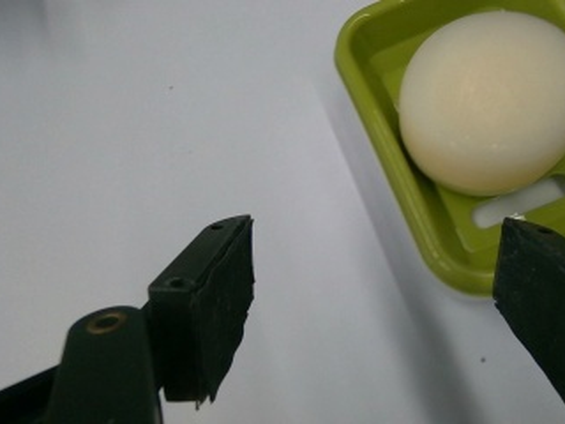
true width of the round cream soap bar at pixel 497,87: 6.8 centimetres
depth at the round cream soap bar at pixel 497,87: 12.9 centimetres
